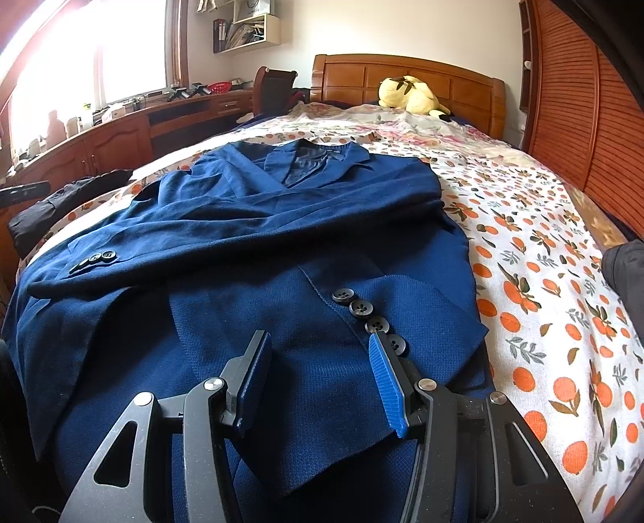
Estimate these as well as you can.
Input: Need the closer of the spot at pixel x=331, y=450 and the spot at pixel x=408, y=91 to the camera.
Output: The spot at pixel x=331, y=450
Input: Which lies at a shorter distance from the camera: the spot at pixel x=149, y=155 or the spot at pixel x=230, y=156?
Output: The spot at pixel x=230, y=156
Input: Say which is nearer to the lens: the spot at pixel x=256, y=194 or the spot at pixel x=509, y=276.
Output: The spot at pixel x=509, y=276
